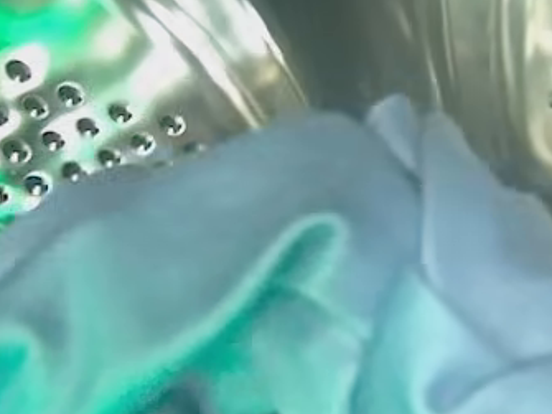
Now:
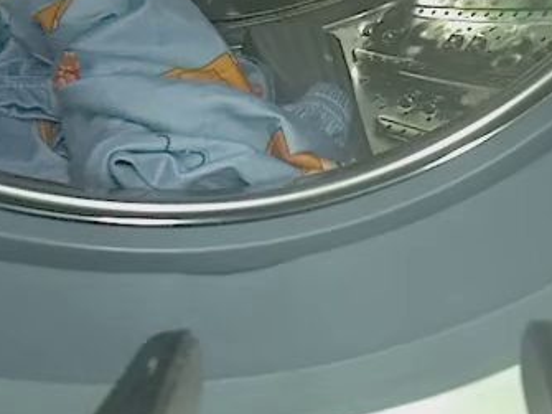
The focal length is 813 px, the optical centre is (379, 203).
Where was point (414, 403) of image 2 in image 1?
out of view
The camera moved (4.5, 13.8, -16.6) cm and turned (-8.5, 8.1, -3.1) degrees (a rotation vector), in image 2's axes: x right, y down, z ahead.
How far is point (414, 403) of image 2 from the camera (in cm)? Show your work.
Same point in image 1: out of view, so can't triangulate
Estimated depth ~ 20.7 cm
